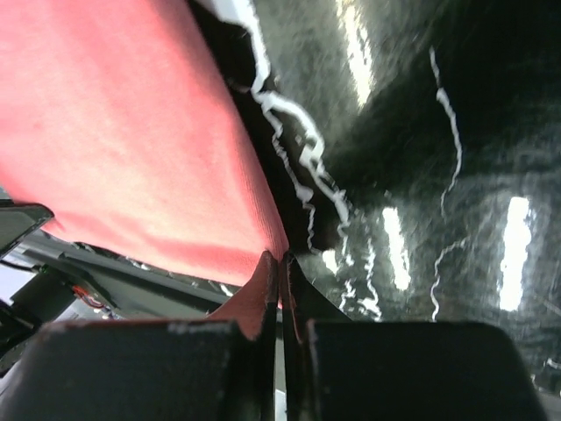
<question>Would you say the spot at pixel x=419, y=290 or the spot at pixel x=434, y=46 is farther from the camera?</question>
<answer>the spot at pixel x=419, y=290</answer>
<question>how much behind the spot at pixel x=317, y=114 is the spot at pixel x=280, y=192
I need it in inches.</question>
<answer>roughly 1.4 inches</answer>
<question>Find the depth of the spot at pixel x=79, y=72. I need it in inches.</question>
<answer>roughly 5.3 inches</answer>
